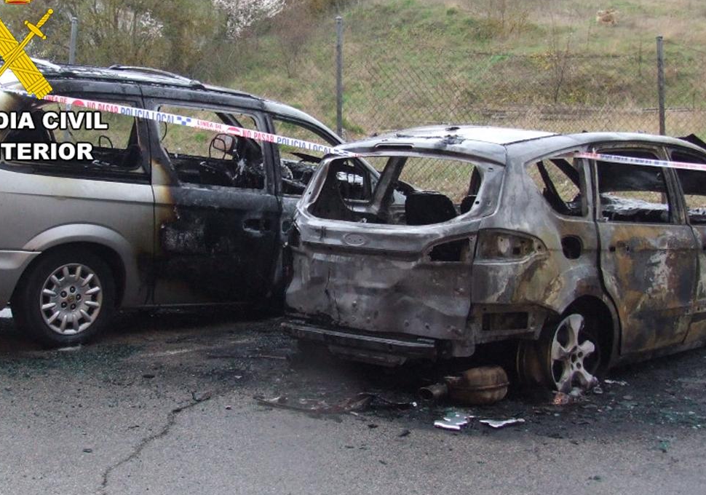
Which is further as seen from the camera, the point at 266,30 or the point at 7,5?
the point at 266,30

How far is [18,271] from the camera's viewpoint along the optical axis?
589 centimetres

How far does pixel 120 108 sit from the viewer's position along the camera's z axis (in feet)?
20.9

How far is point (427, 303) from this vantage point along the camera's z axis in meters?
5.08

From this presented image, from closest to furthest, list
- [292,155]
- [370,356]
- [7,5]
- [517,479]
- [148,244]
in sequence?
[517,479]
[370,356]
[148,244]
[292,155]
[7,5]

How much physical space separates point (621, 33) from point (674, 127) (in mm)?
10837

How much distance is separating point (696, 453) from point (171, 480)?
104 inches

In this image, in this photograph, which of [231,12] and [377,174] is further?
[231,12]

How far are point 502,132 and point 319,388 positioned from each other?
1961 mm

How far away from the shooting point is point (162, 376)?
5762 millimetres

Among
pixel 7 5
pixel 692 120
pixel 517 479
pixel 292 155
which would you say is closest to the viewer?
pixel 517 479

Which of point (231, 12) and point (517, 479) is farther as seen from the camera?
point (231, 12)

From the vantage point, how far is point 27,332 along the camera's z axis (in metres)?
6.07

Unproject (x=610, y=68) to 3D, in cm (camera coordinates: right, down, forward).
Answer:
(476, -330, 1712)

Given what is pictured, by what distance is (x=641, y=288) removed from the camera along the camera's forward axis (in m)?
5.76

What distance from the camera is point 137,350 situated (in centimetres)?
634

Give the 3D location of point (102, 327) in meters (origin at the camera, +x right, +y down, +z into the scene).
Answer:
(-1.75, 0.56, 6.39)

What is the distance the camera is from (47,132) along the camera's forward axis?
20.4 feet

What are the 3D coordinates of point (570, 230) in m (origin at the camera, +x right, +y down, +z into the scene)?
(1.26, -0.10, 5.36)

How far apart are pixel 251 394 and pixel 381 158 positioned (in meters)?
1.80

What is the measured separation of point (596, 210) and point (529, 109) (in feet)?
31.5

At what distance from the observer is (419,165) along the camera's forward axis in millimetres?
8616

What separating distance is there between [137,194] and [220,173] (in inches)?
36.6
